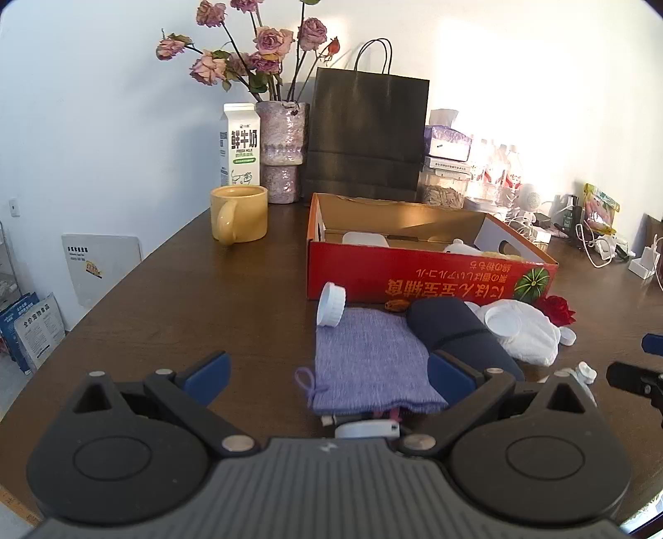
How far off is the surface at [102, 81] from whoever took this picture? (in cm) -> 62.8 cm
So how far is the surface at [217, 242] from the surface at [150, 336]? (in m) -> 0.242 m
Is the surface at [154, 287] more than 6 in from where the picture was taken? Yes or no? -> yes
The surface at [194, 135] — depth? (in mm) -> 730 mm
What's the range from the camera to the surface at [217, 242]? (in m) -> 0.479 m
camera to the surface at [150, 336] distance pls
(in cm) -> 26.6 cm
